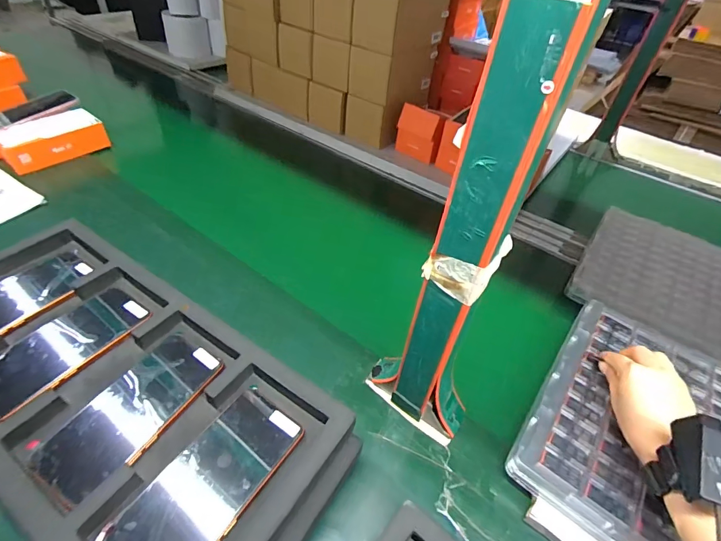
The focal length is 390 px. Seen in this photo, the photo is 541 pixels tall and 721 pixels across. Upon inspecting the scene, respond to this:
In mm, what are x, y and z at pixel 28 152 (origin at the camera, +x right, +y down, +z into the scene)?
(-662, -236, 771)

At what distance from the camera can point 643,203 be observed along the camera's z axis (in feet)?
3.544

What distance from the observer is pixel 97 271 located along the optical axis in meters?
0.492

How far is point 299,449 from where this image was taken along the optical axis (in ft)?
1.184

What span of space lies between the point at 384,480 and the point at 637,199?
1.082 meters

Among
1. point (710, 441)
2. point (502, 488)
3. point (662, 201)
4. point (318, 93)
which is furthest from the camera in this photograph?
point (662, 201)

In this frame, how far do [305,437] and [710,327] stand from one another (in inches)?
23.70

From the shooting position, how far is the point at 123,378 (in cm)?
39.7

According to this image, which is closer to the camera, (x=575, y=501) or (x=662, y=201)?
(x=575, y=501)

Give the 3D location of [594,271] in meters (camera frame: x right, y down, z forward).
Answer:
(0.383, 0.002, 0.639)

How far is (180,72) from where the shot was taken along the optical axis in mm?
1222

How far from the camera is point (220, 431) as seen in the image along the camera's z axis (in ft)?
1.204

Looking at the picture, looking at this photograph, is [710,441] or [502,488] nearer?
[710,441]

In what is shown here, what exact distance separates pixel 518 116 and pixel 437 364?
24.6 cm

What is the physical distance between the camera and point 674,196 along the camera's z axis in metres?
1.048

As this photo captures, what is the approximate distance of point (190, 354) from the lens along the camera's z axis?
0.425m

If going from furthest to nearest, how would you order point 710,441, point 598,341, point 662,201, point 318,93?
point 662,201, point 318,93, point 598,341, point 710,441

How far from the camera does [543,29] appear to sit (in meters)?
0.194

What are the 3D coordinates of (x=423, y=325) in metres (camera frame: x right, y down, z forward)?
(0.060, 0.052, 0.371)

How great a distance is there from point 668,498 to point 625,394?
0.097 m

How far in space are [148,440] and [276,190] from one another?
963mm

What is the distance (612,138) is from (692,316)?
64.6 cm

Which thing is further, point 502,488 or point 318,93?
point 318,93
